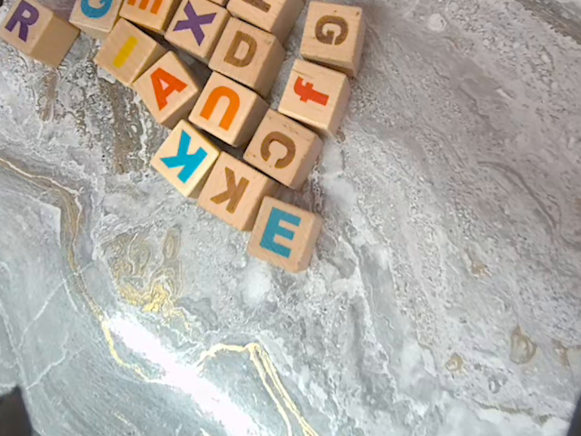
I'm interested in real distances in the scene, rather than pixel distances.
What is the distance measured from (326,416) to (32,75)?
266 millimetres

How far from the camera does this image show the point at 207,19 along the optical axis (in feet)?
0.98

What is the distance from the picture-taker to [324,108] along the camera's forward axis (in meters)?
0.28

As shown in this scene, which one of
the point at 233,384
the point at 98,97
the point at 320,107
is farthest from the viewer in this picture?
the point at 98,97

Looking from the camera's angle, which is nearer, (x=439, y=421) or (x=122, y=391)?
(x=439, y=421)

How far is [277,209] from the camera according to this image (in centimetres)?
28.6

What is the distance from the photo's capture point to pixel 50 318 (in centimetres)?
34.2

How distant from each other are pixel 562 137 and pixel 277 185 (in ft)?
0.50

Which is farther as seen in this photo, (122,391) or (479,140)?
(122,391)

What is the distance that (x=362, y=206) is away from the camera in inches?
12.13

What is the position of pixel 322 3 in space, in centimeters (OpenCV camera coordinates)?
(1.8, -11.0, 28.6)

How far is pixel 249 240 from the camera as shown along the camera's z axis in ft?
0.95

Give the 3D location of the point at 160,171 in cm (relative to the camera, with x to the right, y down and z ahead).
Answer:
(-7.1, -2.5, 30.0)

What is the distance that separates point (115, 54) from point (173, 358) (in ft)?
0.54

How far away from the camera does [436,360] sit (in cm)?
29.8

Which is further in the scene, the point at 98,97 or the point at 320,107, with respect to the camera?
the point at 98,97

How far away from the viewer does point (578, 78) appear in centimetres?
28.7

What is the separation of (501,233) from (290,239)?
0.365 ft

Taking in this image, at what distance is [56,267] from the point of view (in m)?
0.34

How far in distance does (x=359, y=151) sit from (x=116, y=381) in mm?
185

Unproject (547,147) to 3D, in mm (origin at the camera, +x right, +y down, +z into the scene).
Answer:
(137, -36, 290)

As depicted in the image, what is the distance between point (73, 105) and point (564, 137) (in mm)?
292

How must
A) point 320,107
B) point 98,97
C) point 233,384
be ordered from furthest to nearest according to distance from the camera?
point 98,97
point 233,384
point 320,107
